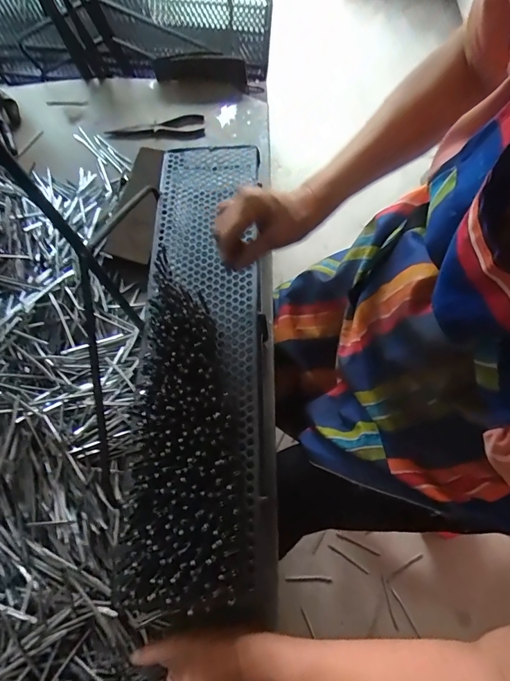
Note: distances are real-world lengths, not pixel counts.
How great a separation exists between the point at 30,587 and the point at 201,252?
447mm

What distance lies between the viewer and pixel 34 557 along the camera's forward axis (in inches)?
17.80

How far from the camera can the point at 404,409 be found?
1.371 ft

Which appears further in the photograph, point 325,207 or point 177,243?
point 177,243

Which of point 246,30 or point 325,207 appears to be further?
point 246,30

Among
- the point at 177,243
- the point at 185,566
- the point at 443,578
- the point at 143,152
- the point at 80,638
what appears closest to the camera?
the point at 185,566

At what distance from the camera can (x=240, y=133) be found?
74.5 cm

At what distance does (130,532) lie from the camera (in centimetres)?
36.3

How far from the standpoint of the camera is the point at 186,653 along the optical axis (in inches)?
13.77

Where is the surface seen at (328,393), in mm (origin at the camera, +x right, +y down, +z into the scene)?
(107, 77, 568)

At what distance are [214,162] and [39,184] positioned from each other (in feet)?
1.117

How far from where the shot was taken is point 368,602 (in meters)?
0.845

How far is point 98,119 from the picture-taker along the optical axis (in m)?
0.779

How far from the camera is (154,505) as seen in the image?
1.203 ft

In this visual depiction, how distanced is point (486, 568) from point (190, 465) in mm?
804

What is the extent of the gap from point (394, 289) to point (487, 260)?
183 mm

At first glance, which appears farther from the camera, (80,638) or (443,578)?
(443,578)

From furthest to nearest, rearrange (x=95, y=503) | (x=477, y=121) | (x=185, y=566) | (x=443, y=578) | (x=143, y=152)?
(x=443, y=578), (x=143, y=152), (x=95, y=503), (x=185, y=566), (x=477, y=121)

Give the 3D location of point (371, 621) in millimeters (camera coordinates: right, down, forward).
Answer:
(245, 594, 828)

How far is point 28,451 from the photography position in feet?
1.592

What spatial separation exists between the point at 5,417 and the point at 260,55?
900 mm

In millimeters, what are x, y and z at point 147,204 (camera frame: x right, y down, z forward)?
(-164, -206, 596)

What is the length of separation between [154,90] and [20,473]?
0.789m
